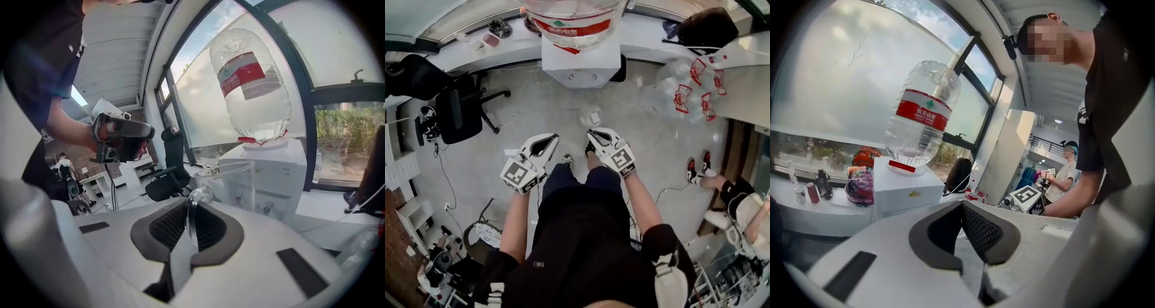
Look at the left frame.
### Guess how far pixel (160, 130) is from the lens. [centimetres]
244.8 centimetres, roughly.

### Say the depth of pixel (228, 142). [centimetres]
Maybe 107.2 centimetres.

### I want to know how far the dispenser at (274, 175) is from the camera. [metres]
Depth: 0.193 metres.

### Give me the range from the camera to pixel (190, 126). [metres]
Depth: 1.621 metres.

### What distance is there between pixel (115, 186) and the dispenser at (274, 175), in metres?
The distance is about 3.920 metres.

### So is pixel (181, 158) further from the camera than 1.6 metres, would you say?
no

